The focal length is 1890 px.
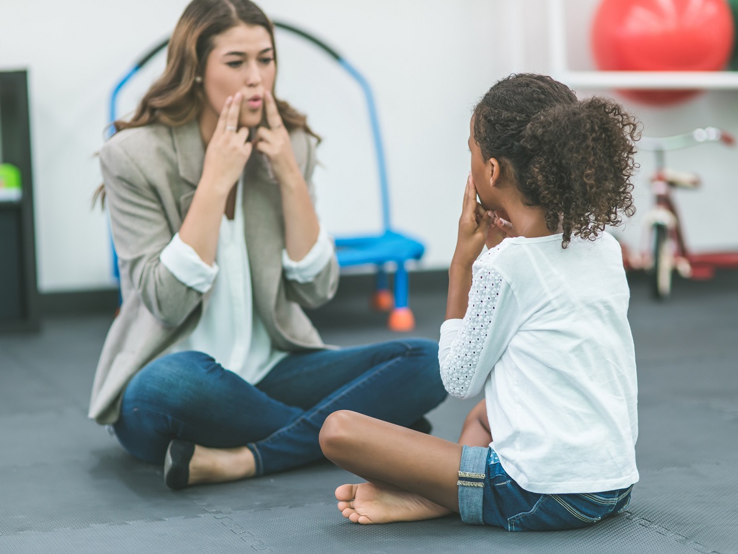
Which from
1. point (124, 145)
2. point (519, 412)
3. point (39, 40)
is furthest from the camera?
point (39, 40)

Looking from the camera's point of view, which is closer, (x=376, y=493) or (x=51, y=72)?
(x=376, y=493)

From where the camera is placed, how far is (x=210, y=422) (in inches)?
127

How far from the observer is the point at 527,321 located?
259 centimetres

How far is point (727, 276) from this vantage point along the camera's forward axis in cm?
888

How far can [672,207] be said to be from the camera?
7947 mm

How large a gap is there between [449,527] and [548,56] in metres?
5.68

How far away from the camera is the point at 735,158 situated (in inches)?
353

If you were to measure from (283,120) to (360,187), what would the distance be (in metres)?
4.37

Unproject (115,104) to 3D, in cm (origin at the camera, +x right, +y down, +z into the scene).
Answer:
(-93, -63, 692)

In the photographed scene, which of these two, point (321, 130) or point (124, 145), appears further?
point (321, 130)

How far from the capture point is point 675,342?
19.9 feet

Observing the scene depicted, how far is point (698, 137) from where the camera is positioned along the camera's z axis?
7.93m

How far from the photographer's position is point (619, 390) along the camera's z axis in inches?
103

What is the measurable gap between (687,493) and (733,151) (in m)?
5.99

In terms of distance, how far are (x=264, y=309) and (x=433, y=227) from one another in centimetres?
489

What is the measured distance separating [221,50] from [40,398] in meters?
1.62

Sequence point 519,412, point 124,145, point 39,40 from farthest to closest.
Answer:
point 39,40 → point 124,145 → point 519,412

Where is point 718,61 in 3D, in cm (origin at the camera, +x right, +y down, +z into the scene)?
(144, -88, 776)

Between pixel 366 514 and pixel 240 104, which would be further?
pixel 240 104

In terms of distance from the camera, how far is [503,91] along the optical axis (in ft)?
8.56

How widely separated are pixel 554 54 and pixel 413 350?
3.93 m

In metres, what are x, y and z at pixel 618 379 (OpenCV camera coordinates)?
(0.35, 0.14, 2.62)
